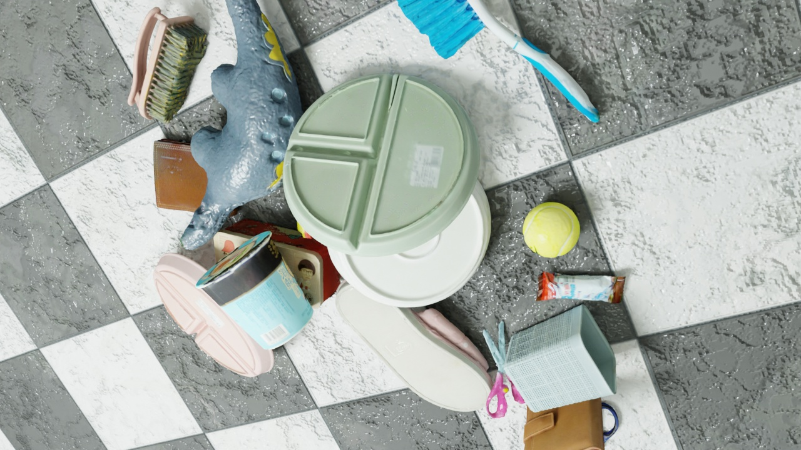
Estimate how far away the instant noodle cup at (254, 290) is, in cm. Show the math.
Edge pixels: (227, 255), (296, 335)
Actual size parallel to the image plane ≈ 13.4 cm
Apparent size = √((296 − 227)² + (335 − 255)²) = 106 px
Focal length ≈ 570 px
Depth = focal length × actual size ÷ apparent size = 570 × 13.4 ÷ 106 = 72.1 cm
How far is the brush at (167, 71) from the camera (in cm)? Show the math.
Edge pixels: (182, 16), (150, 118)
Actual size parallel to the image plane ≈ 13.9 cm
Apparent size = √((182 − 150)² + (118 − 16)²) = 107 px
Depth = focal length × actual size ÷ apparent size = 570 × 13.9 ÷ 107 = 74.0 cm
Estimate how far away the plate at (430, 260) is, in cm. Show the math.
Edge pixels: (341, 276), (490, 210)
Actual size parallel to the image plane ≈ 19.7 cm
Apparent size = √((490 − 341)² + (276 − 210)²) = 163 px
Depth = focal length × actual size ÷ apparent size = 570 × 19.7 ÷ 163 = 68.9 cm
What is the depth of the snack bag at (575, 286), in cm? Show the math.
Edge pixels: (538, 286), (623, 291)
Actual size parallel to the image plane ≈ 10.5 cm
Apparent size = √((623 − 538)² + (291 − 286)²) = 85 px
Depth = focal length × actual size ÷ apparent size = 570 × 10.5 ÷ 85 = 70.4 cm
